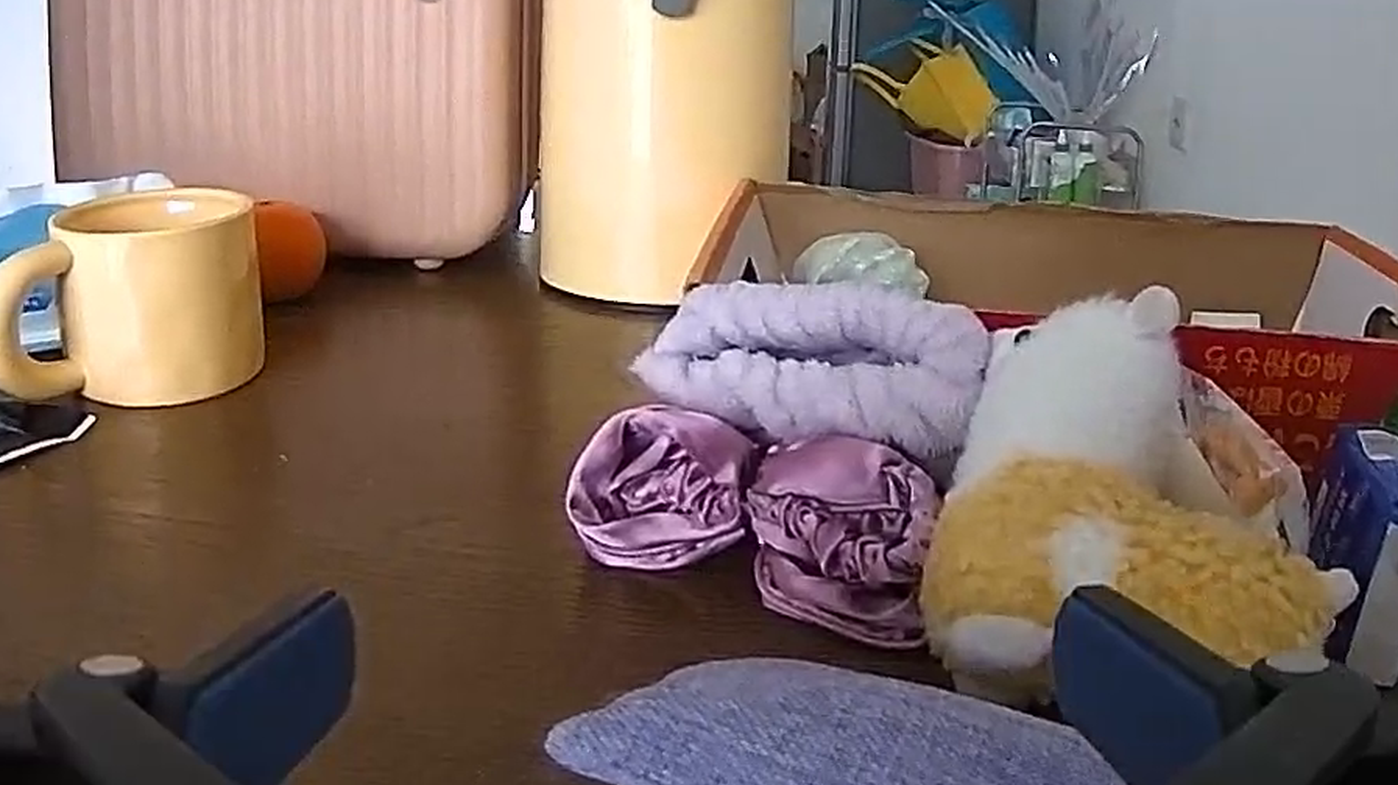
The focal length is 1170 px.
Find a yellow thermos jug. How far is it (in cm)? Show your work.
Position in the image: (663, 35)
Edges: (539, 13), (793, 17)
Span in pixels = √((793 − 539)² + (17 − 13)²) = 254 px
Real span ≈ 13.8 cm
Depth = focal length × real span / span in pixels = 1170 × 13.8 / 254 = 63.6 cm
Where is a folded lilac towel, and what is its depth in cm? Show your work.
Position in the image: (819, 354)
Edges: (792, 442), (828, 284)
Span in pixels = √((828 − 792)² + (442 − 284)²) = 162 px
Real span ≈ 4.8 cm
Depth = focal length × real span / span in pixels = 1170 × 4.8 / 162 = 34.7 cm
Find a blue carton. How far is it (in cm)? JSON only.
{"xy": [1395, 549], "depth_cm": 27.2}
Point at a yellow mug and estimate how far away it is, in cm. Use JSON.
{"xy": [141, 299], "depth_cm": 44.5}
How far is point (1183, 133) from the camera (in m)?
1.95
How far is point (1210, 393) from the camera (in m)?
0.28
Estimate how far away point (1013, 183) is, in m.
2.30
